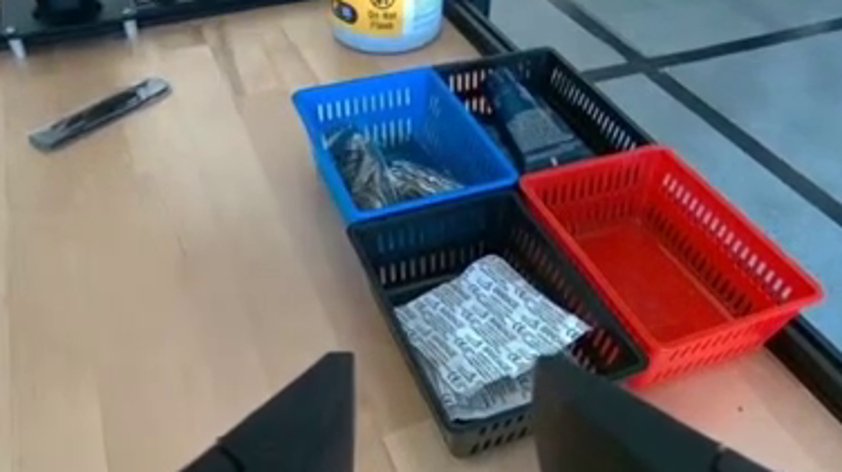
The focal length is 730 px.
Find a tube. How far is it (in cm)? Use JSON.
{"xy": [97, 115], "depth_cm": 61.1}
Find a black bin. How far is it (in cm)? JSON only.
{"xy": [428, 240], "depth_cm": 46.0}
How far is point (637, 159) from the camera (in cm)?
48.4
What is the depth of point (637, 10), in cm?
259.5
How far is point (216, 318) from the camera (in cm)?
45.3
